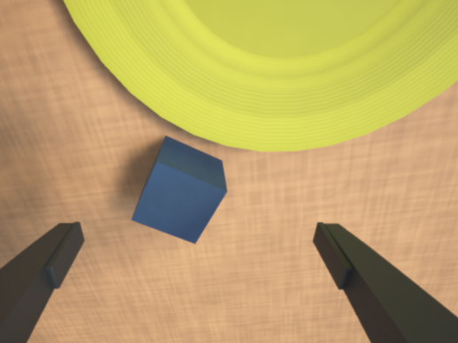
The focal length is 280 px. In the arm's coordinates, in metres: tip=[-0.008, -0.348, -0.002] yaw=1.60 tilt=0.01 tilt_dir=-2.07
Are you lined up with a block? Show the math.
Block: pixel (181, 191)
Where the gripper would land: (199, 148)
Offset right in the picture ≈ -0.009 m
Offset up in the picture ≈ -0.008 m
Picture right, in the arm's axes = (cos(yaw), sin(yaw)) = (cos(1.60), sin(1.60)) = (-0.029, 1.000)
Picture up, in the arm's axes = (-sin(yaw), cos(yaw)) = (-1.000, -0.029)
Move = offset right × picture right + offset up × picture up = -0.009 × (-0.029, 1.000) + (-0.008) × (-1.000, -0.029) = (0.008, -0.009) m
Target = tip + move = (-0.008, -0.348) + (0.008, -0.009) = (0.000, -0.357) m
Length of the move = √(0.008² + (-0.009)²) = 0.012 m
Lined up (within 0.02 m)? 0.012 < 0.02, so yes
